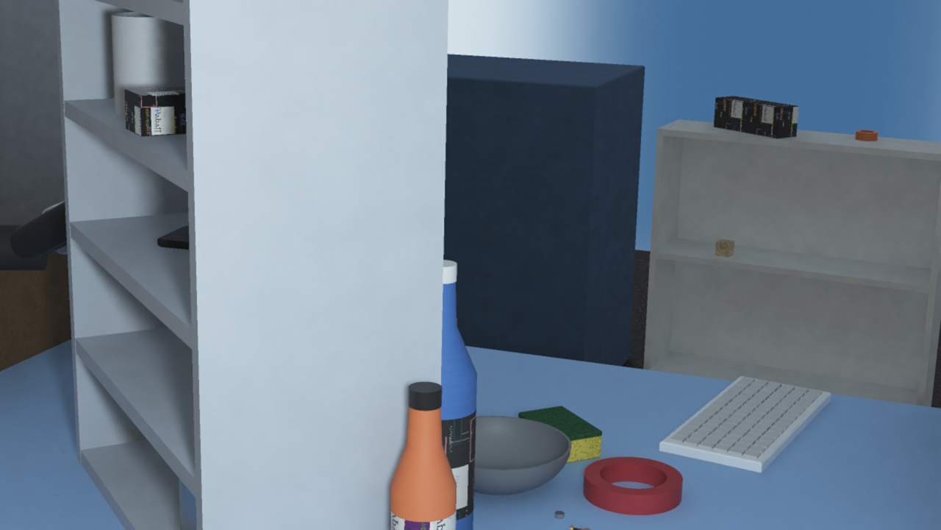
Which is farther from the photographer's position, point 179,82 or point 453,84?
point 453,84

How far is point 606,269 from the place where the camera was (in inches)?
164.35

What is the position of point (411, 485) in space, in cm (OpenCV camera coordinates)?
(-5.2, 19.5, 125.1)

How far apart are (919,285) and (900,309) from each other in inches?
8.23

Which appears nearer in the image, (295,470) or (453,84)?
(295,470)

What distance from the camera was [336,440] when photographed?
1.269 metres

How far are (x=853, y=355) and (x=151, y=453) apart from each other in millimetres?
2225

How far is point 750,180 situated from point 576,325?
2.505 ft

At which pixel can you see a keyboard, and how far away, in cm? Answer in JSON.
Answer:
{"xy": [746, 424], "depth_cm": 179.2}

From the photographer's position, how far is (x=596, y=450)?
5.610 feet

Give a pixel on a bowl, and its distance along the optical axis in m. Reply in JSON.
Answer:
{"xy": [517, 452], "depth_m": 1.688}

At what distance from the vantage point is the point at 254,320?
120.4 centimetres

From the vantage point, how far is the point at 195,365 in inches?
47.12

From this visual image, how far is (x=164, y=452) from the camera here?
51.90 inches

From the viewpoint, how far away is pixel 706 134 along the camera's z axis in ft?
10.849

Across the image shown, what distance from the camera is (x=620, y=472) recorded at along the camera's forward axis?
1642 mm

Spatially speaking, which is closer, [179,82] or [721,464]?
[179,82]

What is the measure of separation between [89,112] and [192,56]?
383 millimetres

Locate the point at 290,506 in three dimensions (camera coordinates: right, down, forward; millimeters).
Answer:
(-162, 215, 1262)
